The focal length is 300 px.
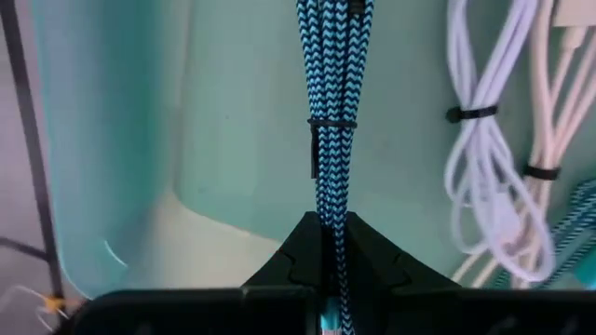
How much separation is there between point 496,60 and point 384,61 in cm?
4.3

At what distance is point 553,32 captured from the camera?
0.366 ft

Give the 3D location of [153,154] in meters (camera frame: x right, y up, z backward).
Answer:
(-0.086, 0.009, -0.175)

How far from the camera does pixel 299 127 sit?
0.499 ft

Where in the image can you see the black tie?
(332, 124)

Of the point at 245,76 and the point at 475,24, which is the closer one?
the point at 475,24

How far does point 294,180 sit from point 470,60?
98 mm

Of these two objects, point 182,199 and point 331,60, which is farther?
point 182,199

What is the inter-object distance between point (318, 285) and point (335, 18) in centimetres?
6.2

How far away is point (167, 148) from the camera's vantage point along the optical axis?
0.564ft

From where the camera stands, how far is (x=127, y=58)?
0.150 metres

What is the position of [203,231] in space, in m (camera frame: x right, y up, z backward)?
(-0.062, -0.039, -0.192)

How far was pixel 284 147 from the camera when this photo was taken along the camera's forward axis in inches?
6.22

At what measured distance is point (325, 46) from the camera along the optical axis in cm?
7.6

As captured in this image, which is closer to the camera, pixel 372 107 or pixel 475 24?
pixel 475 24

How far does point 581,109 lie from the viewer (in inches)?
4.59

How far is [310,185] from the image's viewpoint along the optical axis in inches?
6.46

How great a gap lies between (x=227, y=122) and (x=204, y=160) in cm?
2.8
